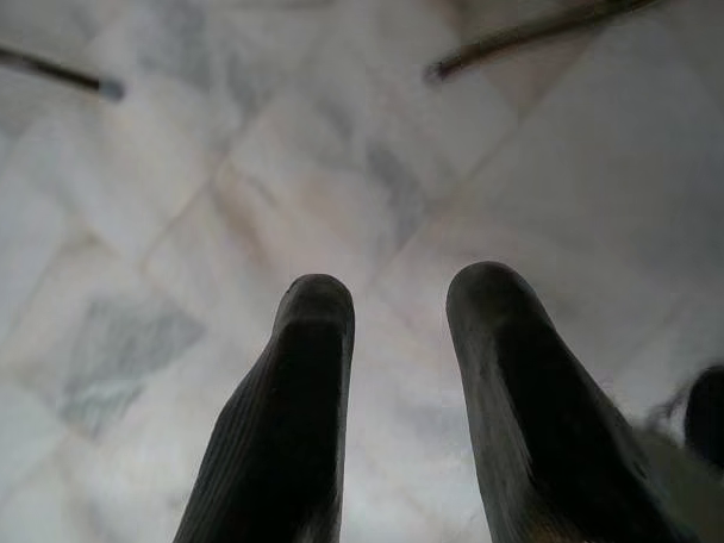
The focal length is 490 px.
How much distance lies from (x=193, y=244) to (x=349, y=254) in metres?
0.225

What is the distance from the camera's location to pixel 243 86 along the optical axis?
0.695m

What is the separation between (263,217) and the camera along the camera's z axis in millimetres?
685

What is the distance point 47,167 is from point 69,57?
0.605ft

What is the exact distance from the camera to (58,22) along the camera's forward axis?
80.9 centimetres

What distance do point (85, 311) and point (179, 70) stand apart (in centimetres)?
38.2

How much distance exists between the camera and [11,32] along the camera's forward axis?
824 mm

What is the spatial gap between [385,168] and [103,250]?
434 millimetres

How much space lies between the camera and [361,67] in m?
0.673

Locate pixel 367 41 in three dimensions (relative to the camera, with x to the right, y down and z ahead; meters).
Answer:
(0.007, -0.318, 0.674)

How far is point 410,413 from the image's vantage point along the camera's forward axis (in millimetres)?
662

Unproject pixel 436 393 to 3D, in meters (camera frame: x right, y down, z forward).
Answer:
(0.100, 0.165, 0.658)

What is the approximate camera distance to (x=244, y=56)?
69.9cm

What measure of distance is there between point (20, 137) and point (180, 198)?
1.074 feet

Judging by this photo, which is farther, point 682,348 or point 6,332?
point 6,332

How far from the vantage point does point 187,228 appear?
70.1 centimetres

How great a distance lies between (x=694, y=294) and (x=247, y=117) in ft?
2.117

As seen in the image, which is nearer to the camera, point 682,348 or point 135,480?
point 682,348

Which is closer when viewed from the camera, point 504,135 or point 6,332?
point 504,135

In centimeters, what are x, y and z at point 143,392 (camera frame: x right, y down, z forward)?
(-31.7, 17.5, 71.1)

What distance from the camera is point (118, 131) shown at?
744 mm
